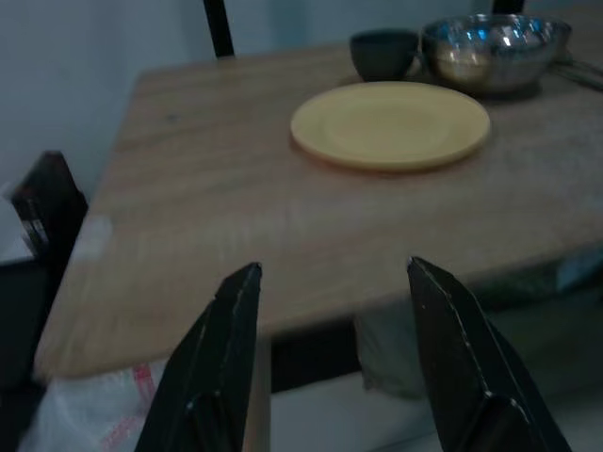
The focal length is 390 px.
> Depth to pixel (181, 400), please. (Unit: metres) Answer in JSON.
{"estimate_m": 0.065}
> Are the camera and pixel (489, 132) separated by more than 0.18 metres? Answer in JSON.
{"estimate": true}
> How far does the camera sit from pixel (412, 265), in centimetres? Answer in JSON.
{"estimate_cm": 10.6}
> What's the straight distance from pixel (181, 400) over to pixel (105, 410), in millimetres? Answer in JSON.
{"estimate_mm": 837}
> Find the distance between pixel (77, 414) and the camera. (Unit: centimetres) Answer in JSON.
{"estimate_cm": 73.6}
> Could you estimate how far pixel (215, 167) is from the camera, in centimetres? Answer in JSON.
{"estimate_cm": 40.3}
